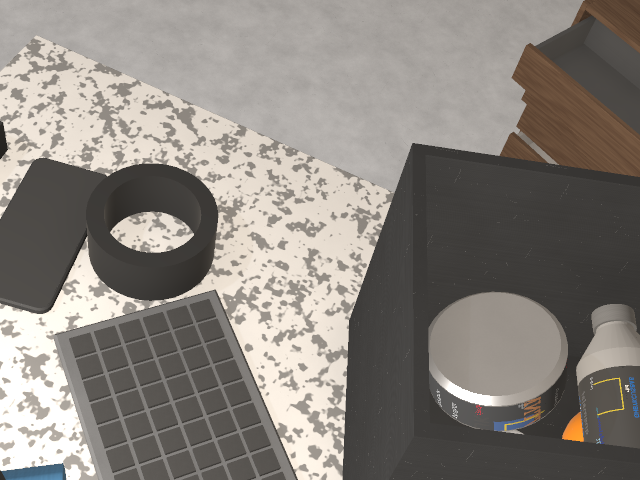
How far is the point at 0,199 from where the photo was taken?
0.781m

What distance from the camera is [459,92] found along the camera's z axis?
7.261 ft

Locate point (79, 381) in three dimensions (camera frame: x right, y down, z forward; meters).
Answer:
(-0.176, 0.104, 0.682)

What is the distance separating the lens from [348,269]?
79.5 cm

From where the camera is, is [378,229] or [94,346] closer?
[94,346]

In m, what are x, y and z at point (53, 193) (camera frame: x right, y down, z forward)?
(-0.224, -0.039, 0.783)

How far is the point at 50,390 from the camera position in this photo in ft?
2.261

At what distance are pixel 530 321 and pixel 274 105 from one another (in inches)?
62.50

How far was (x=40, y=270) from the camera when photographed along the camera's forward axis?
0.738 m

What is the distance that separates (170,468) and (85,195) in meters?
0.256

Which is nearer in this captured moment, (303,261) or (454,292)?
(454,292)

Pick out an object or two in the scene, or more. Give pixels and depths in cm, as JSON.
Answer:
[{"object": "can", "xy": [497, 361], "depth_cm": 54.6}]

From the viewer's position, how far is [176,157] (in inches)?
32.96

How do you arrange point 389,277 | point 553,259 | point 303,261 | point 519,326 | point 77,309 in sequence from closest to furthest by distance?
point 519,326 < point 389,277 < point 553,259 < point 77,309 < point 303,261

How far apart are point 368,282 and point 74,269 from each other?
0.795 ft

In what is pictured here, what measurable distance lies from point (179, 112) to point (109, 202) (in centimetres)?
15.6

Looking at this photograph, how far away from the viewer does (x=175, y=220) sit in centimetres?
79.7

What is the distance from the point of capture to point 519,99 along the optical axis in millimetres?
2232
